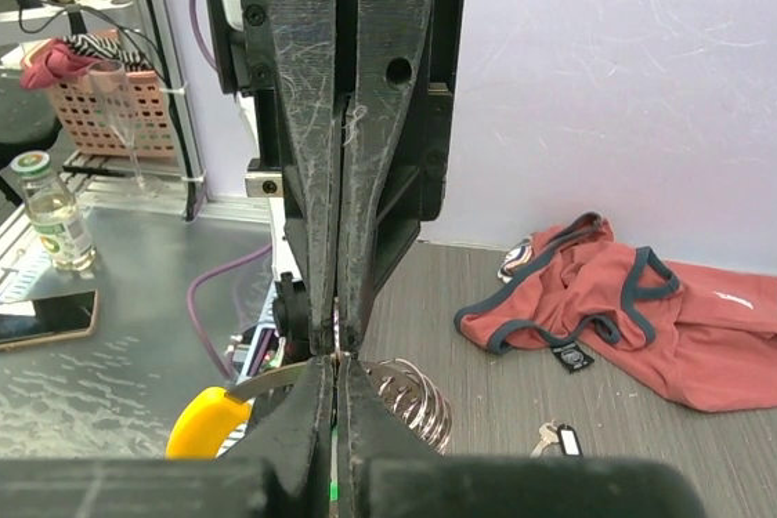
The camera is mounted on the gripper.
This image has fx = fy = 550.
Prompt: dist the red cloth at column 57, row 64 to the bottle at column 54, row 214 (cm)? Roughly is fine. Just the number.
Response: 30

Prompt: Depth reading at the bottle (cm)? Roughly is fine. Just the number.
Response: 72

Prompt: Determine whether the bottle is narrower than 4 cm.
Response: no

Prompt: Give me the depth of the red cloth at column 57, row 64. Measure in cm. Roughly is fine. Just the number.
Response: 85

